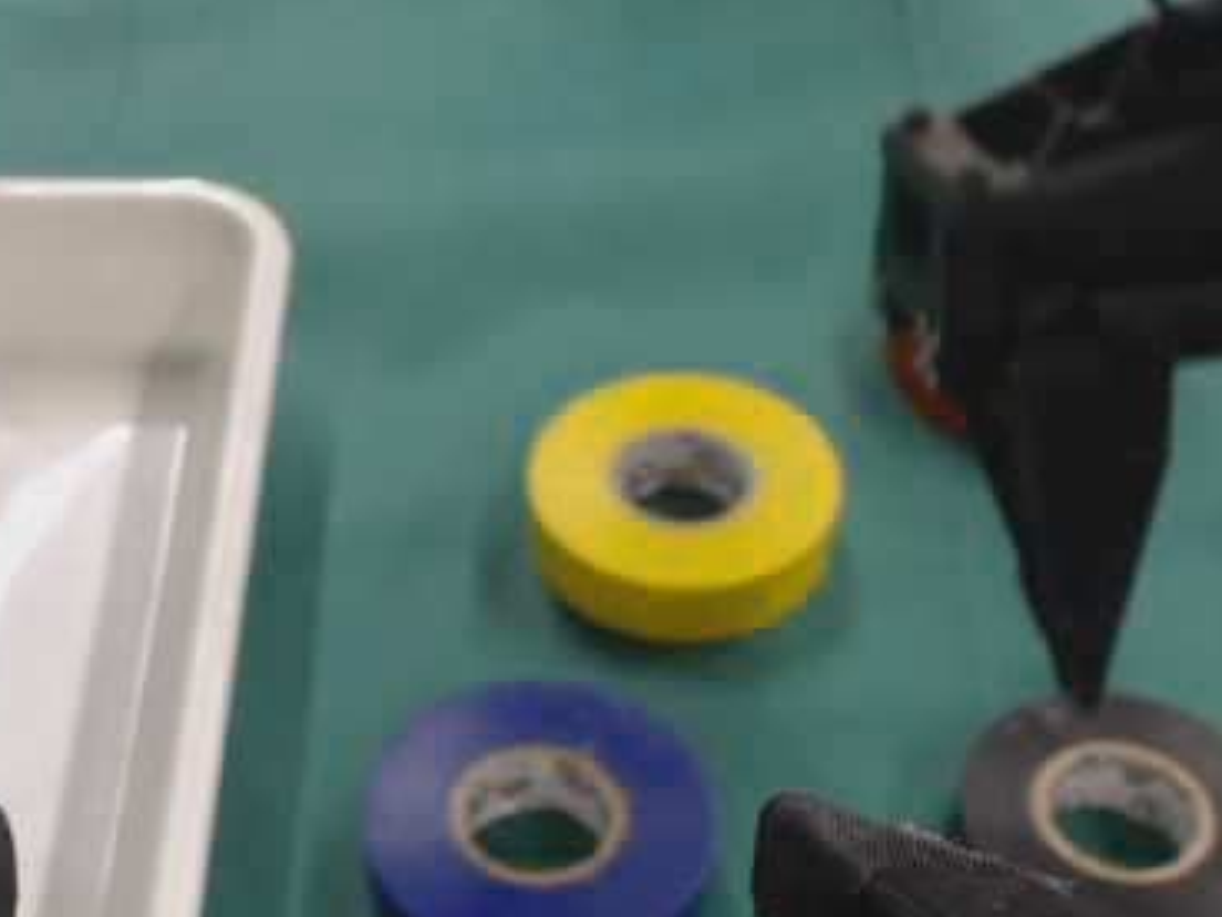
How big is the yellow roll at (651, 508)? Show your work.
True span ≈ 7.2 cm
Opposite edges: (532, 508), (838, 508)
Span in the image = 838 - 532 = 306 px
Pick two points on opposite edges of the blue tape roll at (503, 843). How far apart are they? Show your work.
True span ≈ 7.3 cm
Opposite edges: (366, 843), (715, 843)
Span in the image = 715 - 366 = 349 px
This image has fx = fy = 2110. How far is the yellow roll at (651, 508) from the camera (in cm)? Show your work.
Distance = focal length · true span / span in the image = 2110 · 7.2 / 306 = 49.6 cm
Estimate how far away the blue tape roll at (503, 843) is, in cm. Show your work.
Distance = focal length · true span / span in the image = 2110 · 7.3 / 349 = 44.1 cm
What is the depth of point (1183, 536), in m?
0.52
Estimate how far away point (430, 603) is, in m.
0.51
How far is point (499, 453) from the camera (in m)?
0.54
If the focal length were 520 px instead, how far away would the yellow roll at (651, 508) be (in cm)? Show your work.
Distance = focal length · true span / span in the image = 520 · 7.2 / 306 = 12.2 cm
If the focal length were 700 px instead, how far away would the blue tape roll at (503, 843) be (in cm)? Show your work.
Distance = focal length · true span / span in the image = 700 · 7.3 / 349 = 14.6 cm
